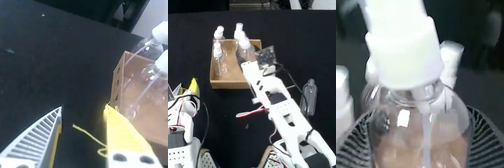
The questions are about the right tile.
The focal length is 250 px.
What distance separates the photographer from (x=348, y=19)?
67.6 cm

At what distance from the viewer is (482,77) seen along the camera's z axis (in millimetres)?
402

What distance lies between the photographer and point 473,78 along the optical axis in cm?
40.0

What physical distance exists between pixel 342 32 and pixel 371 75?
0.52m

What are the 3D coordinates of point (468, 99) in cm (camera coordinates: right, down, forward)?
(7.1, 2.3, 36.1)

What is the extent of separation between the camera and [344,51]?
18.23 inches

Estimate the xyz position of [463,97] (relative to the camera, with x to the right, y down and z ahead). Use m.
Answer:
(0.065, 0.020, 0.364)

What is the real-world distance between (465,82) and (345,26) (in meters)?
0.43

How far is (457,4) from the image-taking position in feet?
1.89

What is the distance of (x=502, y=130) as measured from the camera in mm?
314

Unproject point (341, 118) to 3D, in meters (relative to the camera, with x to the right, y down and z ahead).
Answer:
(-0.058, 0.025, 0.190)

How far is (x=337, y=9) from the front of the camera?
0.67 m

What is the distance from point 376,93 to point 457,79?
19.3cm

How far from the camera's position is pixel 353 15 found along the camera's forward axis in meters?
0.67

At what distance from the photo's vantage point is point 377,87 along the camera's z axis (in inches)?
9.18
